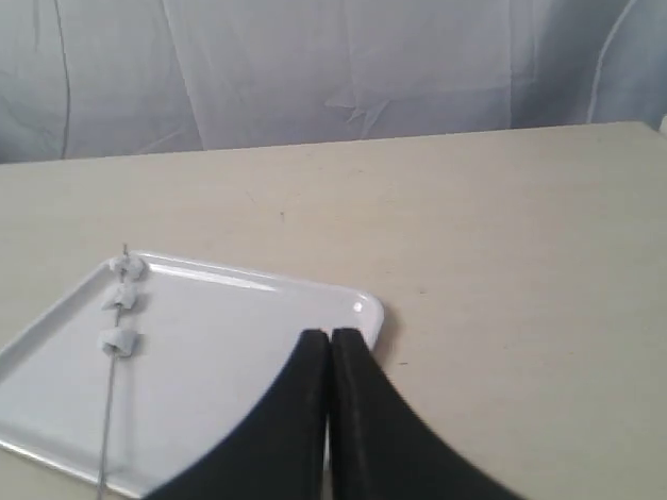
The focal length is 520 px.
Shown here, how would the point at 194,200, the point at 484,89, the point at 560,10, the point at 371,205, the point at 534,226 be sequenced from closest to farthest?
the point at 534,226 < the point at 371,205 < the point at 194,200 < the point at 560,10 < the point at 484,89

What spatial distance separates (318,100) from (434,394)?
0.53 m

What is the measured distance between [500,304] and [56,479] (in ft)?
1.01

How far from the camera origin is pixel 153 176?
2.095 feet

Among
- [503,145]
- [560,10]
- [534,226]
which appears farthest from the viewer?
[560,10]

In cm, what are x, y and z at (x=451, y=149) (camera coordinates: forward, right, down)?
(62.0, 14.1, -12.0)

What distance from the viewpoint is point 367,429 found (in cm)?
7.8

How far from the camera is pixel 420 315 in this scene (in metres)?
0.39

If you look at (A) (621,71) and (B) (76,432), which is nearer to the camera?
(B) (76,432)

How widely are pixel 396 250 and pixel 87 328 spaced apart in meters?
0.26

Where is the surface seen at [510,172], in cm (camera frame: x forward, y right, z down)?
(55.7, 18.8, -8.2)

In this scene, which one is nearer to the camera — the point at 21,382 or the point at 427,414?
the point at 427,414

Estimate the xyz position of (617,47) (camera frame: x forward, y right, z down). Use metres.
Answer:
(0.682, 0.372, -0.266)

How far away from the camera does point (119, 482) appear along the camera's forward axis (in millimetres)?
300

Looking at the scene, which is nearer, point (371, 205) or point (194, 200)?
point (371, 205)

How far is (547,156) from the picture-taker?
22.78 inches

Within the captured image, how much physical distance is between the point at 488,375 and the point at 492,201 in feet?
0.73

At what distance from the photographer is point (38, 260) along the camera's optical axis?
50.5 centimetres

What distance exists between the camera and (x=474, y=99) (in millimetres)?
729

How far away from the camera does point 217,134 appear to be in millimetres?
797

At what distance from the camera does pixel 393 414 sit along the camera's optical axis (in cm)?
8.3

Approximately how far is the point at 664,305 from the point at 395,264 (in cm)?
19.5

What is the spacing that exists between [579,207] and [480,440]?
0.28 metres
